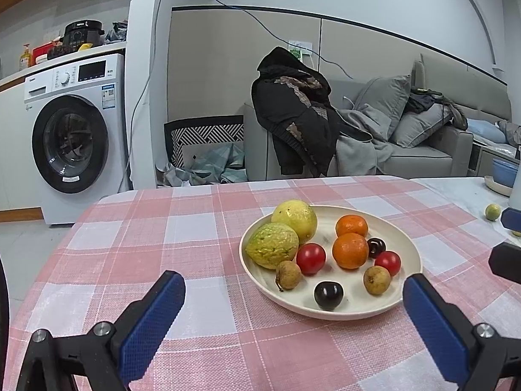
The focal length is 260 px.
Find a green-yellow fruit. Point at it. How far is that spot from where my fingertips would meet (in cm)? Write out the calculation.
Where the fingertips would meet: pixel (293, 266), depth ≈ 13.1 cm
Green-yellow fruit: pixel (273, 245), depth ≈ 25.3 cm
Forward = object depth - fingertip depth = 25.3 - 13.1 = 12.2 cm
Right of the fingertips ≈ -2.0 cm
Down from the fingertips ≈ 1.1 cm
Total distance = √(forward² + right² + down²) = √(12.2² + (-2.0)² + 1.1²) = 12.4 cm
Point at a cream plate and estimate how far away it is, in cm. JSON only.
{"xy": [357, 304], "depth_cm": 22.8}
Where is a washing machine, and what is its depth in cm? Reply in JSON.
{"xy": [79, 145], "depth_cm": 109.0}
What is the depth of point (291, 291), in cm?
24.3
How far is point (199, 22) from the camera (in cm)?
135.7
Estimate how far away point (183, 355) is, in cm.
16.5
